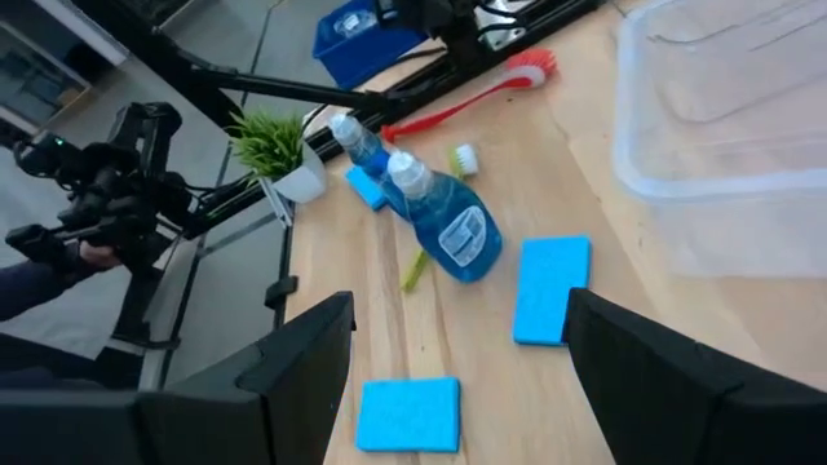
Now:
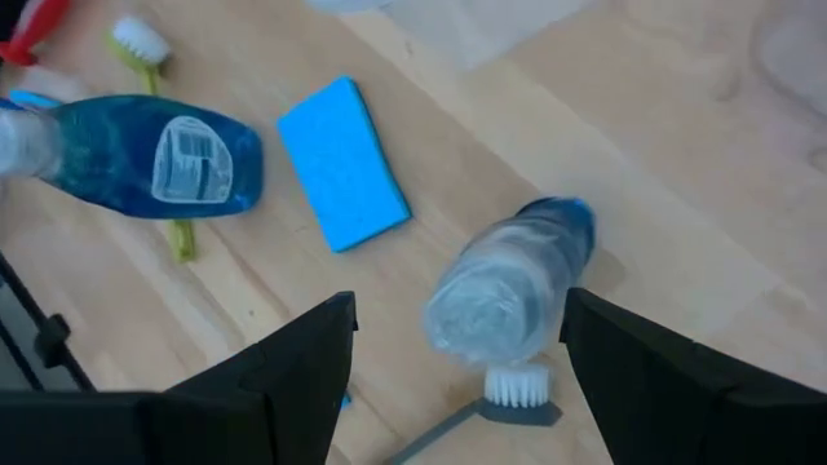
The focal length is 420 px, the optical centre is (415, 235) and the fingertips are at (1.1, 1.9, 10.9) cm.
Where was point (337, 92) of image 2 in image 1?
[576, 243]
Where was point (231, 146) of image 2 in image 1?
[489, 238]
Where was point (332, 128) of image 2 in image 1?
[560, 262]
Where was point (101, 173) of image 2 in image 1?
[432, 211]
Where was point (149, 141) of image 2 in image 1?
[458, 209]
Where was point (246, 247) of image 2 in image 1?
[448, 304]
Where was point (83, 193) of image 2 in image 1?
[414, 214]
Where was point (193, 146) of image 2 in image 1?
[472, 225]
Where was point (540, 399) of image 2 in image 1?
out of view
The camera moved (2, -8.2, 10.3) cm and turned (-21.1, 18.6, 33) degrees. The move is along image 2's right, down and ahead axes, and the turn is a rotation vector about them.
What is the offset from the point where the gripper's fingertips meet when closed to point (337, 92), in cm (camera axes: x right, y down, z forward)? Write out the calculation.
Match in image 1: (576, 243)
Lens distortion: small
With the camera's turn undone = (576, 243) rotated by (21.1, -18.6, -33) degrees = (379, 39)
Shift in y = 39 - 92 = -53 px
Pixels from centre = 39 - 235 = -196 px
Depth = (focal length · move down - pixels from centre · move ahead) / shift = (420 · (-8.2) - (-196) · 10.3) / (-53) = (-3444 - (-2018.8)) / (-53) = -1425.2 / (-53) = 26.9 cm
Right of the camera = (x - centre x) · depth / focal length = (337 - 415) · 26.9 / 420 = -5.0 cm
Down from the camera = (y - centre y) · depth / focal length = (92 - 235) · 26.9 / 420 = -9.2 cm
Offset = (right, down, depth) - fingertips = (-5.0, -9.2, 26.9) - (1.1, 1.9, 10.9) = (-6.1, -11.1, 16.0) cm
Between the fingers? no
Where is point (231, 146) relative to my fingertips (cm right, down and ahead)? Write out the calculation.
Match in image 1: (489, 238)
Lens distortion: small
With the camera's turn undone = (489, 238) rotated by (21.1, -18.6, -33) degrees = (300, 79)
Shift in x = 300 - 231 = 69 px
Pixels from centre = 300 - 415 = -115 px
Depth = (focal length · move right - pixels from centre · move ahead) / shift = (420 · 2 - (-115) · 10.3) / 69 = (840 - (-1184.5)) / 69 = 2024.5 / 69 = 29.3 cm
Right of the camera = (x - centre x) · depth / focal length = (231 - 415) · 29.3 / 420 = -12.8 cm
Down from the camera = (y - centre y) · depth / focal length = (146 - 235) · 29.3 / 420 = -6.2 cm
Offset = (right, down, depth) - fingertips = (-12.8, -6.2, 29.3) - (1.1, 1.9, 10.9) = (-13.9, -8.1, 18.4) cm
Between the fingers? no
